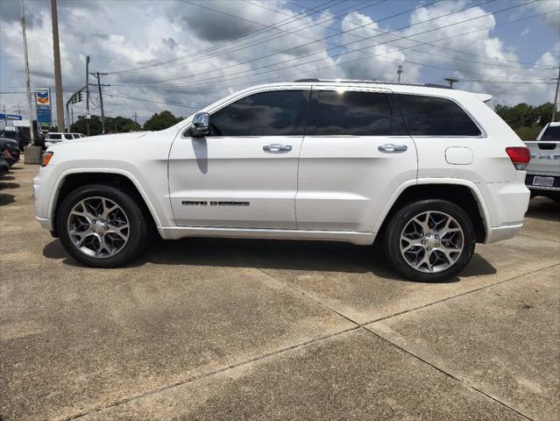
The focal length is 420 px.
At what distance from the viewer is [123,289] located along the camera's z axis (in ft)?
12.2

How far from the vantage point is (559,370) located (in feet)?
8.77

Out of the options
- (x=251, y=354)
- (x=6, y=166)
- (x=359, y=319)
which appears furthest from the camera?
(x=6, y=166)

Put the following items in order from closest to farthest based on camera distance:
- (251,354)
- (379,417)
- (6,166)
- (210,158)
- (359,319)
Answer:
1. (379,417)
2. (251,354)
3. (359,319)
4. (210,158)
5. (6,166)

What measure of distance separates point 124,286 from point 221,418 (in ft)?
6.78

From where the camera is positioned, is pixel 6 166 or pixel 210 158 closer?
pixel 210 158

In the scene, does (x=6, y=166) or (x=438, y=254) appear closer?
(x=438, y=254)

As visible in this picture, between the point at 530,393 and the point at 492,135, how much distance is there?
94.2 inches

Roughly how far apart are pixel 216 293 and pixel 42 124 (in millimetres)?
65598

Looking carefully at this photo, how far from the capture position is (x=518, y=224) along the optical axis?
4.06 meters

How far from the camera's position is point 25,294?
3.59 m

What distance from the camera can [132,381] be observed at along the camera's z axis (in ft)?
7.84

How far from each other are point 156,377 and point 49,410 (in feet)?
1.80

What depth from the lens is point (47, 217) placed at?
4.21 meters

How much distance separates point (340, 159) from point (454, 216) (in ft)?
3.99

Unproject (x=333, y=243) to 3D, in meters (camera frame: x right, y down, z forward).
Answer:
(0.70, 0.43, 5.47)

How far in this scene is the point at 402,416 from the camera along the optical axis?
86.1 inches

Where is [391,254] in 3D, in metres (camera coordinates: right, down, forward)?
(1.07, 0.43, 4.04)

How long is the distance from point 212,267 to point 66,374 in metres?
2.03

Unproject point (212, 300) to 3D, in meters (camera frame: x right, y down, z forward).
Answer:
(-0.57, 0.76, 3.53)

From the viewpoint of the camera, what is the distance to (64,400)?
2213mm

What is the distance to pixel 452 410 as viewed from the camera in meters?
2.24

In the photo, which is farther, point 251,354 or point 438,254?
point 438,254
